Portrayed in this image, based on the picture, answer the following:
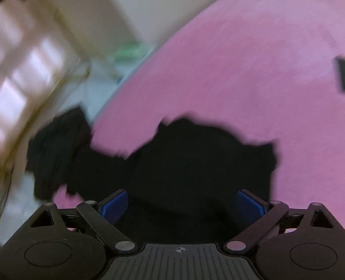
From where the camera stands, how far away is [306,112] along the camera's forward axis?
357 millimetres

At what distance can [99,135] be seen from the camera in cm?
61.8

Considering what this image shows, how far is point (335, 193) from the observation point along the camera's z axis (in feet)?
0.80

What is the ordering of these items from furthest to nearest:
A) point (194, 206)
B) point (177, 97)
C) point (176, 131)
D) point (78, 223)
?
point (177, 97) > point (176, 131) > point (194, 206) > point (78, 223)

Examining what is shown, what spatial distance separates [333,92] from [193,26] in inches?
28.75

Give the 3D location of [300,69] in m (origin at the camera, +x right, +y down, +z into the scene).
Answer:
(0.374, -0.215, 0.430)

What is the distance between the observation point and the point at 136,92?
664mm

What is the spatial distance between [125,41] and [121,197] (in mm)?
858

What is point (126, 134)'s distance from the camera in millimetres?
558

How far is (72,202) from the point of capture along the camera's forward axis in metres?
0.51

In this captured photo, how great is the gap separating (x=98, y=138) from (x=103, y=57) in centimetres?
65.2

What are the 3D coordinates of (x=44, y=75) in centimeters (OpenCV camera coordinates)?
(-89.4, -46.2, 103.4)

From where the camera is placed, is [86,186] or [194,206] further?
[86,186]

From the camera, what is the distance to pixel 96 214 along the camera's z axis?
0.269 feet

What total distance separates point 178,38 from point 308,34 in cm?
58.4

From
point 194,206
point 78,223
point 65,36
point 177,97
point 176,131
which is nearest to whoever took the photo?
point 78,223

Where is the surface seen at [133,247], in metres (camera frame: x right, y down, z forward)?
(-0.014, 0.038, 0.057)

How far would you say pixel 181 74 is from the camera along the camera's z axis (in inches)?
24.26

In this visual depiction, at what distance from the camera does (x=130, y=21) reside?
0.71 m

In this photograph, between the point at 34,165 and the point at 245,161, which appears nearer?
the point at 245,161

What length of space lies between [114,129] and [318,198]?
58.8 centimetres

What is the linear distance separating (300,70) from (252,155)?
12.80 inches

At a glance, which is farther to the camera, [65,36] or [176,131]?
[65,36]
